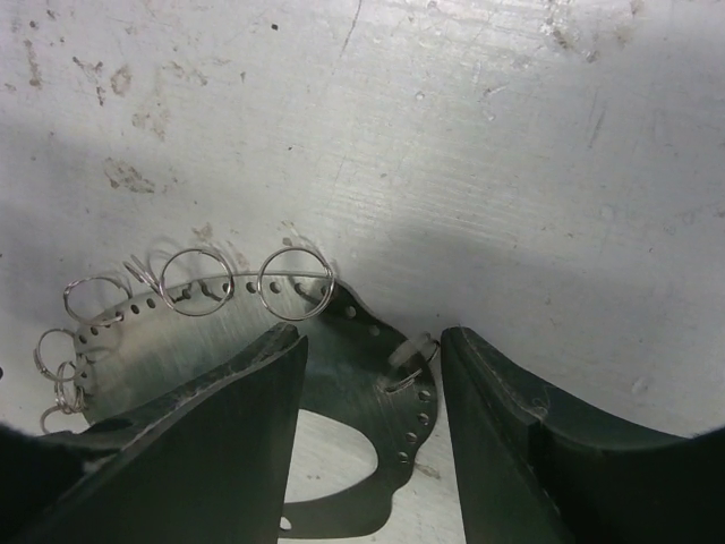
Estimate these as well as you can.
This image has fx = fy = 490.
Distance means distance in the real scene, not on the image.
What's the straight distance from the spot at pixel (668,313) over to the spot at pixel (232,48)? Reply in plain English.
About 141 mm apart.
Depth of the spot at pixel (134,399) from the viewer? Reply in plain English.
Maybe 218 mm.
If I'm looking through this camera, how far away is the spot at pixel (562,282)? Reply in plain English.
It's 132 mm away.
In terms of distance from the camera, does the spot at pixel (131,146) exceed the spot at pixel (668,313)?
Yes.
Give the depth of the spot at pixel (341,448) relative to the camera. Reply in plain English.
183 mm, roughly.
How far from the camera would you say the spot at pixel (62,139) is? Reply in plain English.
Looks like 181 mm.
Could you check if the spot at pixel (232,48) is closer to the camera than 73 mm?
No.
